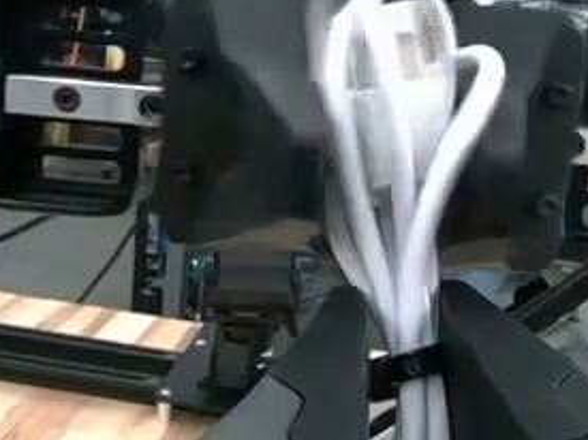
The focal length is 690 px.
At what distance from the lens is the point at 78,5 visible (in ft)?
0.54

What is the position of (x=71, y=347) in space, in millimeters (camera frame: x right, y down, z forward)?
(-221, 127, 706)

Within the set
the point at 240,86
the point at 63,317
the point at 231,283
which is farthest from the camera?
the point at 63,317

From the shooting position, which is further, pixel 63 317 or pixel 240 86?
pixel 63 317

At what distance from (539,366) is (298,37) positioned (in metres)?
0.09

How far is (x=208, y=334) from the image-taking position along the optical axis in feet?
2.41

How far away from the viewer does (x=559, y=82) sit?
0.424 ft

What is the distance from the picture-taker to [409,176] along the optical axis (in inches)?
4.29

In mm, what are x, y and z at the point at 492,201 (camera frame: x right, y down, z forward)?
(36, -3, 122)

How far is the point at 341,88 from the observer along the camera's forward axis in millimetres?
115

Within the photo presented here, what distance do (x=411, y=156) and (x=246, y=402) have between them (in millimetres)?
55

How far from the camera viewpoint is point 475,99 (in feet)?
0.38

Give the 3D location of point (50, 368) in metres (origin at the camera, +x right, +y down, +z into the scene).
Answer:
(-0.226, 0.138, 0.661)

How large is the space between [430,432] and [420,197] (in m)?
0.04

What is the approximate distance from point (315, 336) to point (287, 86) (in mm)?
57

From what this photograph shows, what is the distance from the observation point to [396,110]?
0.363 feet

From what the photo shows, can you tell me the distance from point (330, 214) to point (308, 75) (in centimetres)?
2.9

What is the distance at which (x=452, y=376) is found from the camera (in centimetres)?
8.7

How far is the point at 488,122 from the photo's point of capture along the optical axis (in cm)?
12.1

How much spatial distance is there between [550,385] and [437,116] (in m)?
0.06

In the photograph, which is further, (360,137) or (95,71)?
(95,71)

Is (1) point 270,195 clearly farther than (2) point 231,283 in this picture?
No

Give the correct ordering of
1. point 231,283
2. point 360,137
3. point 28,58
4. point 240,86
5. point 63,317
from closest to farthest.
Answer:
point 360,137, point 240,86, point 28,58, point 231,283, point 63,317
